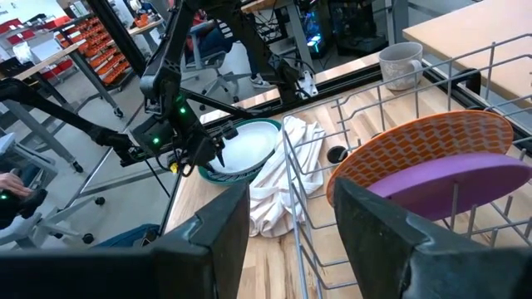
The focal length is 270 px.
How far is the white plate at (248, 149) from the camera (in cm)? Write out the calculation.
Real span ≈ 19.5 cm
Edge pixels: (216, 171), (274, 125)
Apparent span = √((274 − 216)² + (171 − 125)²) = 74 px
Depth = focal length × real span ÷ apparent span = 270 × 19.5 ÷ 74 = 71.1 cm
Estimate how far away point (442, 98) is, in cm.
63.7
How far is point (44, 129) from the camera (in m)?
2.850
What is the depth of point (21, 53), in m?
2.727
